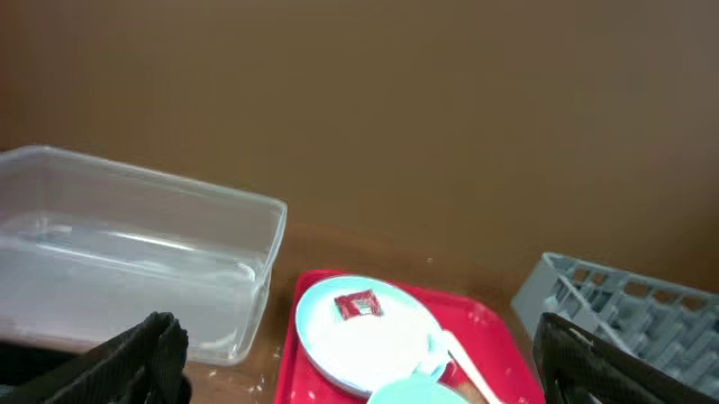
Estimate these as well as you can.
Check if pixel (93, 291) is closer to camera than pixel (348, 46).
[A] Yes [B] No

A

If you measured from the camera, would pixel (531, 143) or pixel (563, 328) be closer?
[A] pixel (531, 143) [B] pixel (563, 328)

B

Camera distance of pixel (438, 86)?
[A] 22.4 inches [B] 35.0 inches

A

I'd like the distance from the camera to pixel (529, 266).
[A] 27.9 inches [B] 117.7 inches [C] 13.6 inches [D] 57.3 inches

A

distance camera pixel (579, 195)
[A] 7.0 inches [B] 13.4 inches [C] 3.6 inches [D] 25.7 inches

D

